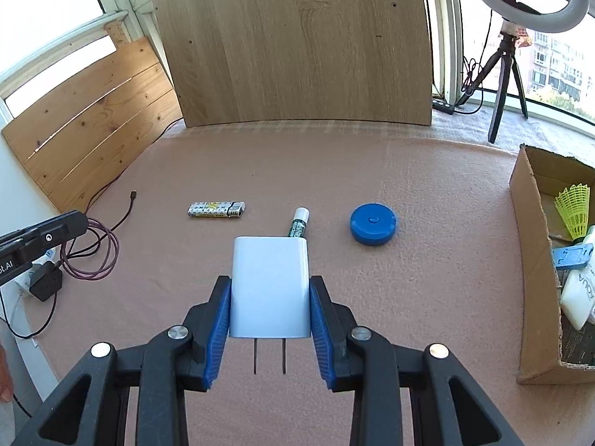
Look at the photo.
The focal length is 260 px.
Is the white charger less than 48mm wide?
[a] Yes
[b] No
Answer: a
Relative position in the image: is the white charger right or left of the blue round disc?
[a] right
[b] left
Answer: b
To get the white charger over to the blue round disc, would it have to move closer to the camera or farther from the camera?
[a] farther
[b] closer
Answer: a
